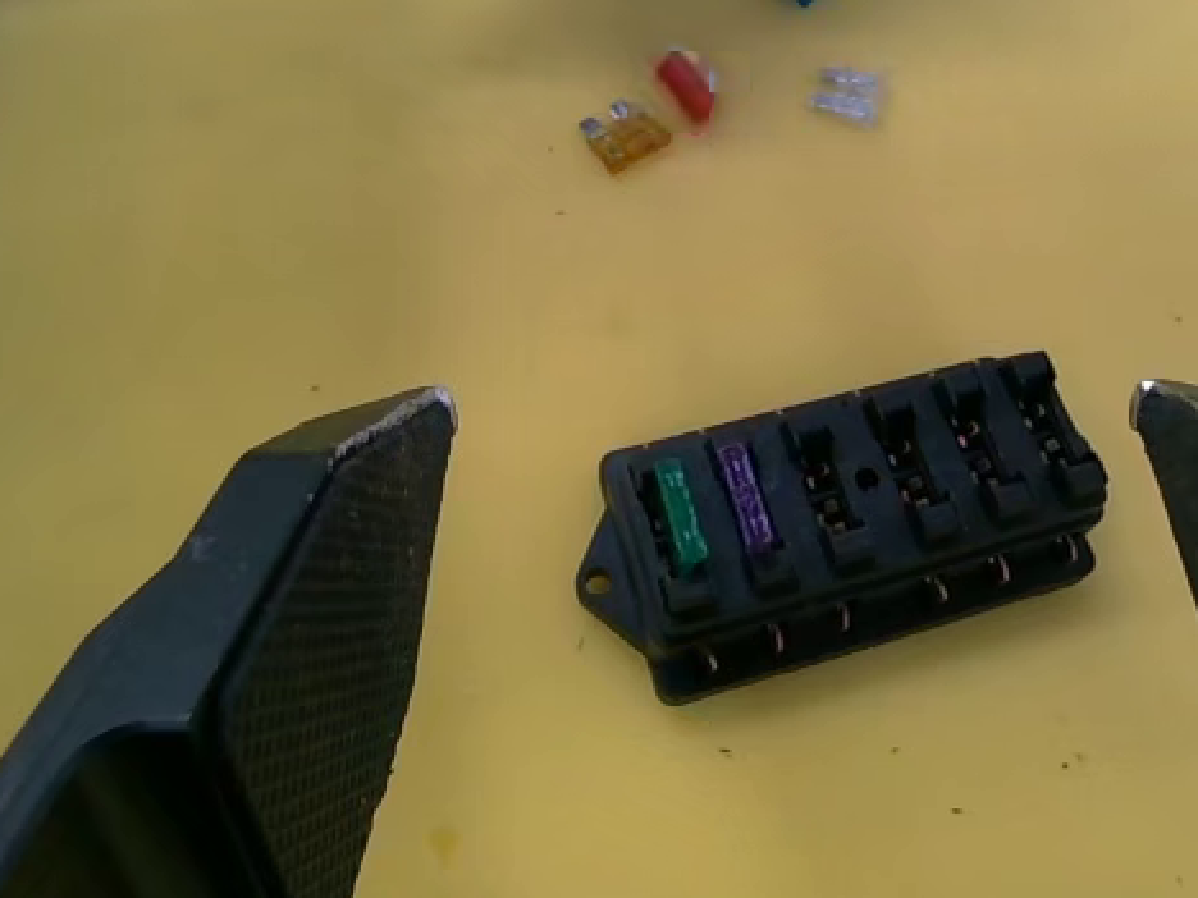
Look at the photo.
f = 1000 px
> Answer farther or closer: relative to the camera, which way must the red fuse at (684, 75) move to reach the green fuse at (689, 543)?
closer
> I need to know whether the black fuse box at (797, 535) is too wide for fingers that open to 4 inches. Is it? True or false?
false
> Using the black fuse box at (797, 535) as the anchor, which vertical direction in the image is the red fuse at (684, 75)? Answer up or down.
up
